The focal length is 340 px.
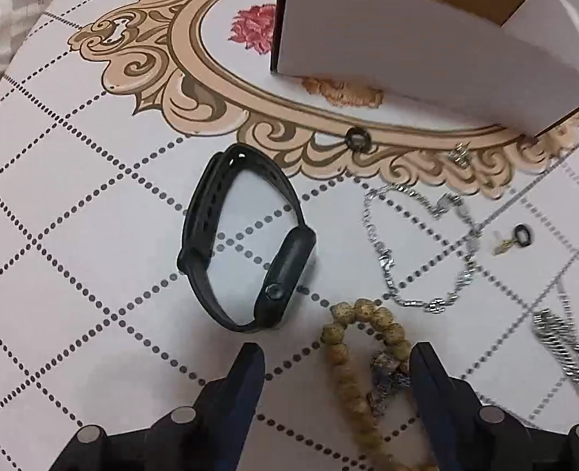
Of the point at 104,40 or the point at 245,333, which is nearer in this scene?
the point at 245,333

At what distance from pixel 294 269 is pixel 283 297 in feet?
0.033

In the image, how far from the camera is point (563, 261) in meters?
0.158

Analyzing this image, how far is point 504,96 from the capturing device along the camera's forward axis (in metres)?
0.149

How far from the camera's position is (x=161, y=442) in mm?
66

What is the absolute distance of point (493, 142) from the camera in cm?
17.0

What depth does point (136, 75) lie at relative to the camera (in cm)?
15.9

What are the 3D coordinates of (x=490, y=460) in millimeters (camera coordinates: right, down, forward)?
(43, 49, 52)

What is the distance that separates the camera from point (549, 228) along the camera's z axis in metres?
0.161

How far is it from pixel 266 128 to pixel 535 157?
0.170 metres

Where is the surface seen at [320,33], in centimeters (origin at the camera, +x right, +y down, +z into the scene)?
(1.1, -9.3, 13.6)

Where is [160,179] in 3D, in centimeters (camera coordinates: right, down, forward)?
(-6.0, -2.6, 14.7)

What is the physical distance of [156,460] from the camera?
0.198ft

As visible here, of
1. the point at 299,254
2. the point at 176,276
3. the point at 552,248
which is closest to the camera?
the point at 299,254

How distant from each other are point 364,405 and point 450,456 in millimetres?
70

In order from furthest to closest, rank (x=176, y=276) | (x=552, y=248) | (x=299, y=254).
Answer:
(x=552, y=248) > (x=176, y=276) > (x=299, y=254)

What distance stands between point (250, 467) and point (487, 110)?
0.225 meters

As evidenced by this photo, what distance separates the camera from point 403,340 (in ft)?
0.450

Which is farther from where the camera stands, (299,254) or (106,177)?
(106,177)

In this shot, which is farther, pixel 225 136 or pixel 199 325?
pixel 225 136

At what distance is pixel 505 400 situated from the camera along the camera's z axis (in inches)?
5.33

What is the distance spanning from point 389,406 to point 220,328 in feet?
0.269

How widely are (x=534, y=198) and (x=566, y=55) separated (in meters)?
0.100
